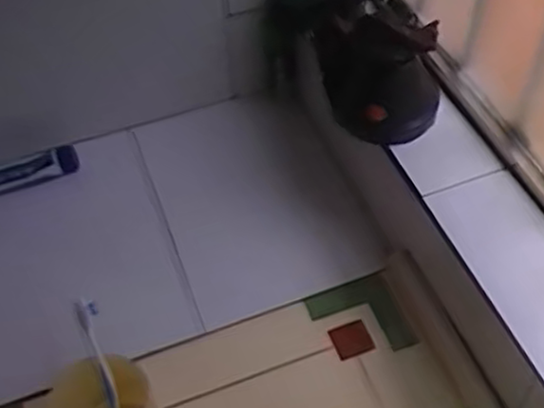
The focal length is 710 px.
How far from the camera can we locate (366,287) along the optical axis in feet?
2.54

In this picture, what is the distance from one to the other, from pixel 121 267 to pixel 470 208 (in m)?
0.41

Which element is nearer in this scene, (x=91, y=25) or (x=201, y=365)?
(x=201, y=365)

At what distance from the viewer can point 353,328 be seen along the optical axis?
2.431ft

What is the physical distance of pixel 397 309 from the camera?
754 mm

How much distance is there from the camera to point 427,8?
81.4 cm

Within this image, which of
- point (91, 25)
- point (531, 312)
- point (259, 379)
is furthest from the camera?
point (91, 25)

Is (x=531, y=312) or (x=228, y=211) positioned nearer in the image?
(x=531, y=312)

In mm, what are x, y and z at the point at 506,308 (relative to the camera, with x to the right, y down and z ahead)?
(213, 95, 651)

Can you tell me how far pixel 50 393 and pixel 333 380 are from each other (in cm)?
28.4

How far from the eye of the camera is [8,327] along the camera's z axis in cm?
82.3

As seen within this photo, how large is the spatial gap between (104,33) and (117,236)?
0.25 m

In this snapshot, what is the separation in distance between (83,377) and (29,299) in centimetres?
15.2

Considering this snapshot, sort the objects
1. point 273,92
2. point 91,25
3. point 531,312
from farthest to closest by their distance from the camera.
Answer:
point 273,92, point 91,25, point 531,312

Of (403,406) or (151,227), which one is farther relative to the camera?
(151,227)

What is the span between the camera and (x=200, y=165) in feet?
2.90

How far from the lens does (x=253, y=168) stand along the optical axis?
877 millimetres

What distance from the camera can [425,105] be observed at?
0.72 metres

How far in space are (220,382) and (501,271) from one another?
0.29 metres

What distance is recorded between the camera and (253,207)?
863mm

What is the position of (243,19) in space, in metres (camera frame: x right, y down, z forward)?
(-0.035, -0.225, 0.871)

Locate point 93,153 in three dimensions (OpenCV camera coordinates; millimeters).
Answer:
(-220, -63, 879)

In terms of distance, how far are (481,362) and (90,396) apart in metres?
0.41
